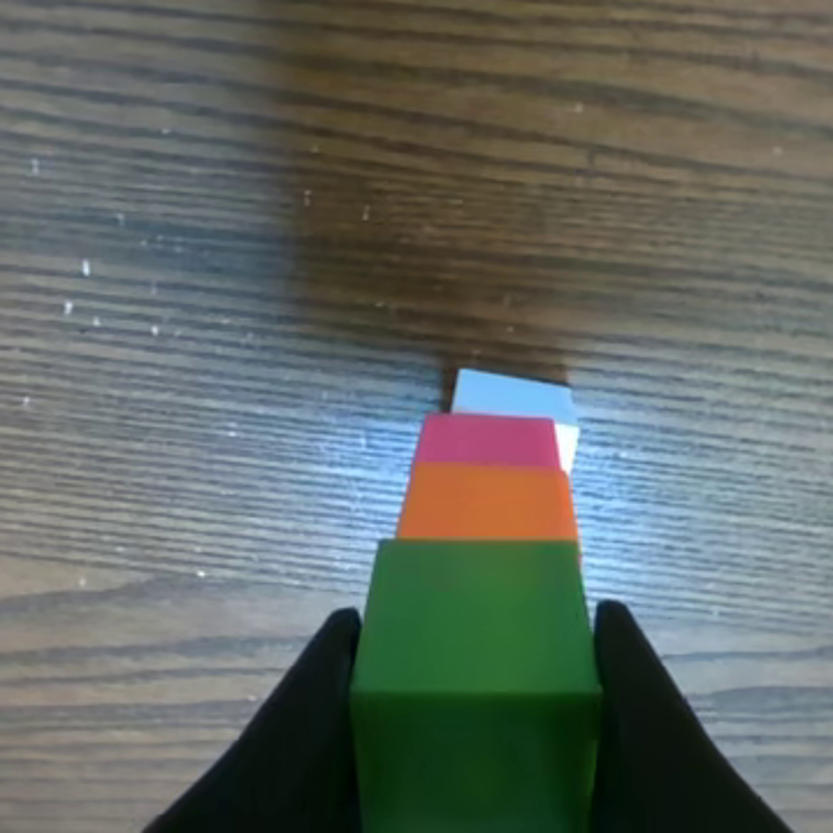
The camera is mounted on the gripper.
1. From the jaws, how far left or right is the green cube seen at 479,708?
0.2 cm right
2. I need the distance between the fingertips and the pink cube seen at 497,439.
4.6 cm
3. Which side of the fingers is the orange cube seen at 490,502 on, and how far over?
0.4 cm right
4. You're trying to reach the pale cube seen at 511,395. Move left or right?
Right
